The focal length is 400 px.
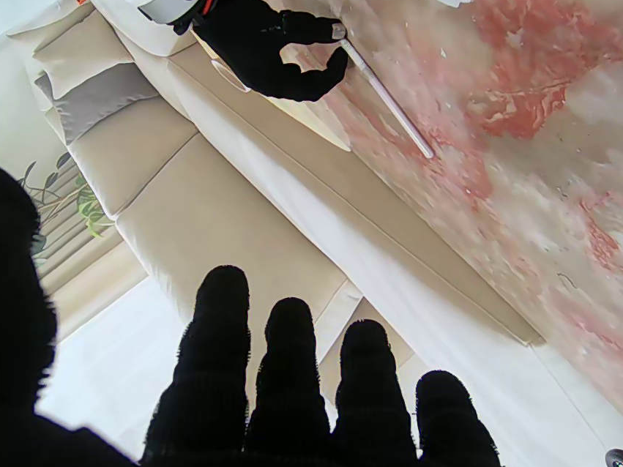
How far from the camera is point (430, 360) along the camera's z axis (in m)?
0.50

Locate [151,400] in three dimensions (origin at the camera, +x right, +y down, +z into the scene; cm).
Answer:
(-21.5, 22.4, 51.2)

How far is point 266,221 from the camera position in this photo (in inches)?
24.07

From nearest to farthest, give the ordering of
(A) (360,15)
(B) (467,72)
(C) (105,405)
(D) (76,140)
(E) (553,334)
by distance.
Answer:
(B) (467,72) < (A) (360,15) < (E) (553,334) < (C) (105,405) < (D) (76,140)

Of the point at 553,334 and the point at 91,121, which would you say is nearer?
the point at 553,334

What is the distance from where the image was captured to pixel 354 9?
344mm

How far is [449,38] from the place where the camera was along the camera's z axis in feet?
0.90

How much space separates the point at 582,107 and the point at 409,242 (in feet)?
1.16

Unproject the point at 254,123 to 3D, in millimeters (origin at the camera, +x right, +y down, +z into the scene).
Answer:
(-104, -197, 711)

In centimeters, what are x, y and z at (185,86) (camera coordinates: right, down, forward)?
(-24.7, -28.7, 76.4)

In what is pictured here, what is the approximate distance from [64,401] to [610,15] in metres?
0.67

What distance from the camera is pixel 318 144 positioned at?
0.67m

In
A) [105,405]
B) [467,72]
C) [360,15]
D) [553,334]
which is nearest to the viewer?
[467,72]

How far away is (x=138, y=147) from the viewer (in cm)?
70.9

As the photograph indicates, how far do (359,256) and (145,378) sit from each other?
34.1cm

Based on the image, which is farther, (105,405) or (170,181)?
(170,181)

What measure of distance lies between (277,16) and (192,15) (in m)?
0.07

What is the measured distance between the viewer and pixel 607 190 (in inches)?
9.84

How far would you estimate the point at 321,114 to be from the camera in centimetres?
62.3

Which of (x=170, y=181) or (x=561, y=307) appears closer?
(x=561, y=307)

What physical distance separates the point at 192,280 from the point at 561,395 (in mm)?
481

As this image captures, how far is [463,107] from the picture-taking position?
31.4 cm

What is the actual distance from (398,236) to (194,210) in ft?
1.05
